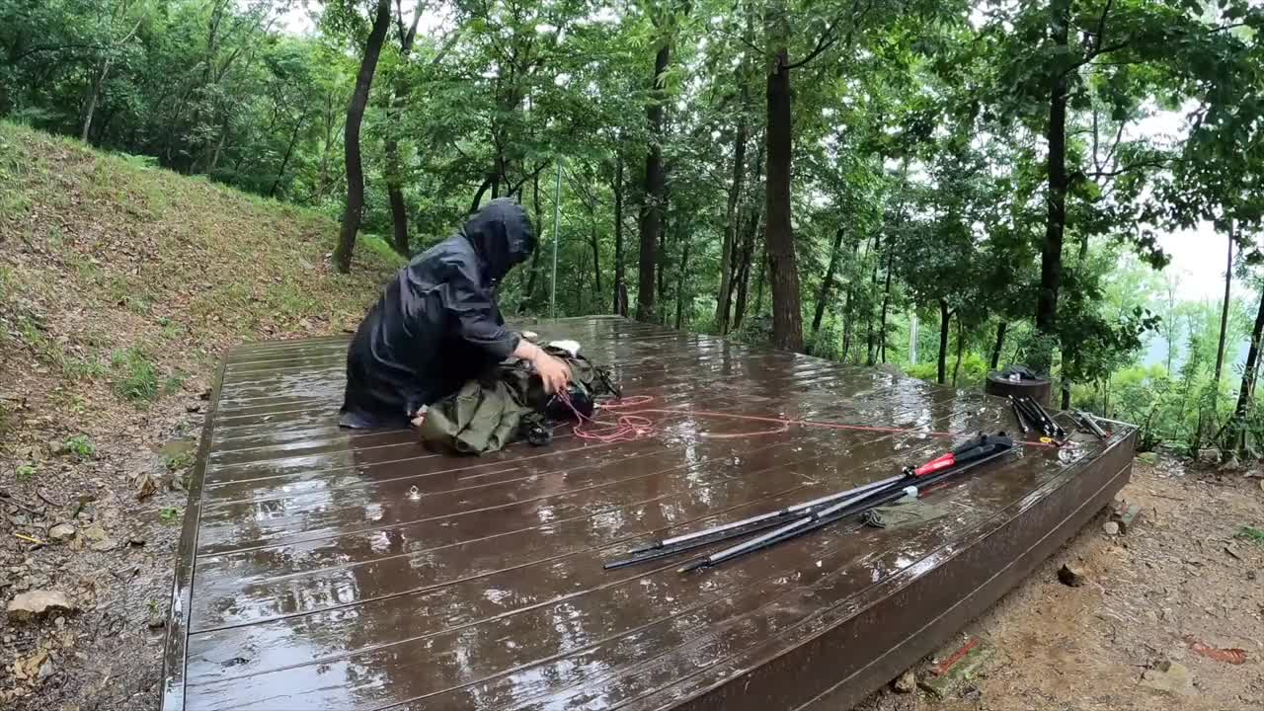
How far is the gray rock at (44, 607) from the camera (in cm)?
247.3
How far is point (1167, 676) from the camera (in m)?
2.17
